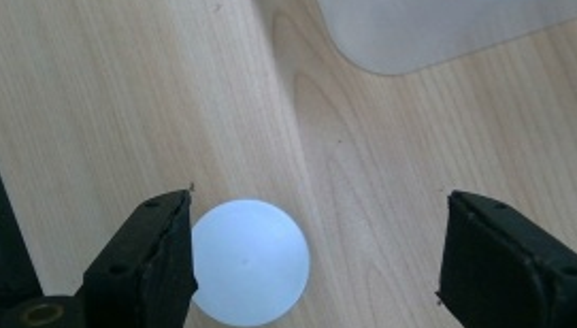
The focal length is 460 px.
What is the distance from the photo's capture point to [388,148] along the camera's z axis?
0.674 feet

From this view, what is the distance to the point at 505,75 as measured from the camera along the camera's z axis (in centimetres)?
21.3

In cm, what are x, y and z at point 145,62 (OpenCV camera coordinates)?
(-6.1, -4.3, 19.9)

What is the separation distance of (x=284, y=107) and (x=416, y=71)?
6.1cm

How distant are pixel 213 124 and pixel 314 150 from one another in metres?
0.044

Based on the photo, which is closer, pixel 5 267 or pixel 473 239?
pixel 473 239

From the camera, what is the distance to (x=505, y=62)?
0.701 feet

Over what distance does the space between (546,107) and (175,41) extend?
0.550 feet

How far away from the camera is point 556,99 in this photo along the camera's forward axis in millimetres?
214

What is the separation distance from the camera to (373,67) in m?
0.207

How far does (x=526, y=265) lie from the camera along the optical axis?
7.2cm

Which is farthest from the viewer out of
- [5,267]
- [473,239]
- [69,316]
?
[5,267]

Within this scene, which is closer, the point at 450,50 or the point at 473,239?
the point at 473,239

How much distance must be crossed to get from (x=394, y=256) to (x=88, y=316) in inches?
6.13

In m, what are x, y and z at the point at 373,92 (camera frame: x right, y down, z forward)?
(0.037, -0.031, 0.207)

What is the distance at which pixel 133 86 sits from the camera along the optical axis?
198mm

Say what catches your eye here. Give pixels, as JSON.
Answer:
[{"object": "small white container", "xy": [250, 263]}]

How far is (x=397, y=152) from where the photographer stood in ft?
0.674
